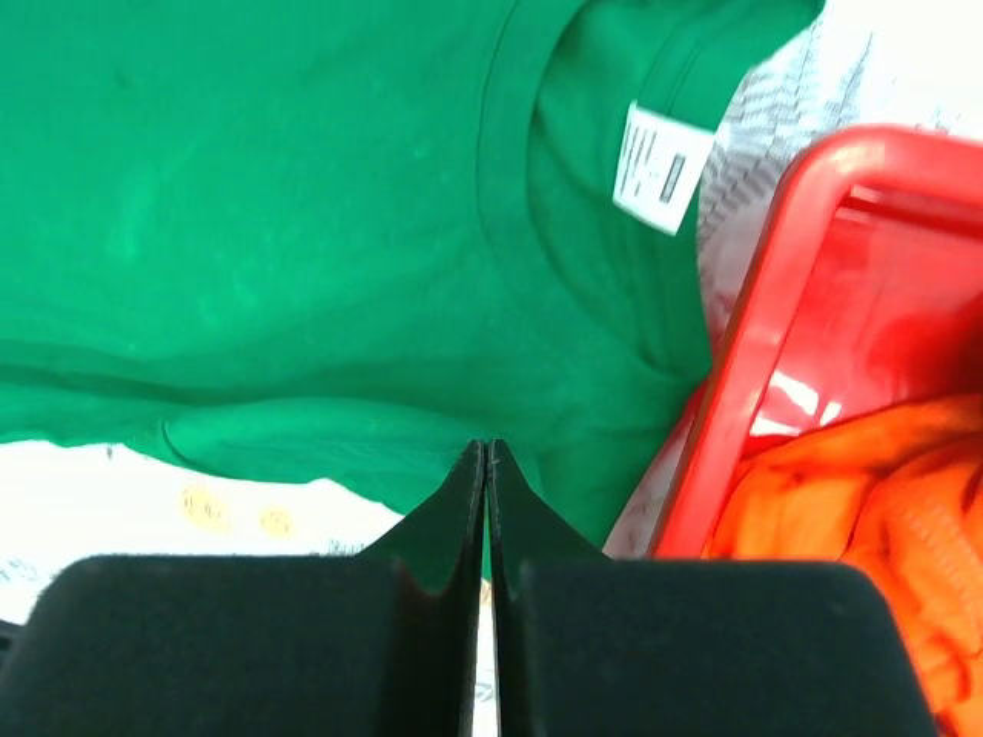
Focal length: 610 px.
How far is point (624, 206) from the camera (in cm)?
20.9
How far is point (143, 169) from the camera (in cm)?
26.1
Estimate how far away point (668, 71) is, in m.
0.197
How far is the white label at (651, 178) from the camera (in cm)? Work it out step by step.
Actual size ≈ 3.2 cm
Endpoints: (637, 217), (674, 119)
Apparent size = √((674 - 637)² + (217 - 119)²) = 105 px
Depth = focal length · actual size / apparent size = 610 · 3.2 / 105 = 18.6 cm
